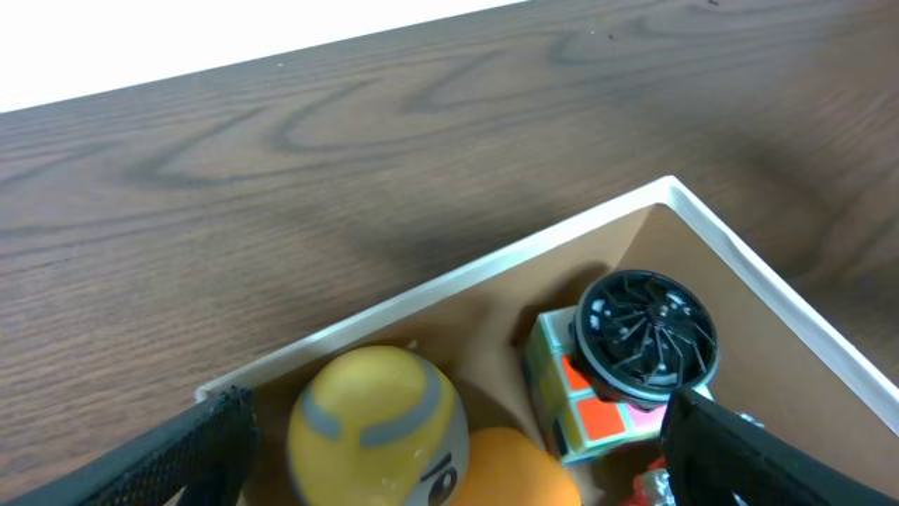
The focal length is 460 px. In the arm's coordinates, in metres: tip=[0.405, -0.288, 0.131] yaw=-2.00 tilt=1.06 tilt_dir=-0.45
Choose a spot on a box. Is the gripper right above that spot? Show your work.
Box: at (797, 378)
Spot straight below the gripper: (442, 458)
Gap right in the image ≈ 0.123 m
Gap up in the image ≈ 0.029 m
Image right, in the arm's axes = (cos(yaw), sin(yaw)) = (cos(-2.00), sin(-2.00)) = (-0.416, -0.909)
Image up, in the arm's axes = (-sin(yaw), cos(yaw)) = (0.909, -0.416)
Move = gap right * image right + gap up * image up = 0.123 * (-0.416, -0.909) + 0.029 * (0.909, -0.416) = (-0.025, -0.124) m
Target = tip + move = (0.405, -0.288) + (-0.025, -0.124) = (0.380, -0.412) m
Length of the move = sqrt((-0.025)^2 + (-0.124)^2) = 0.126 m
Lined up (within 0.02 m)? 0.126 >= 0.02, so no
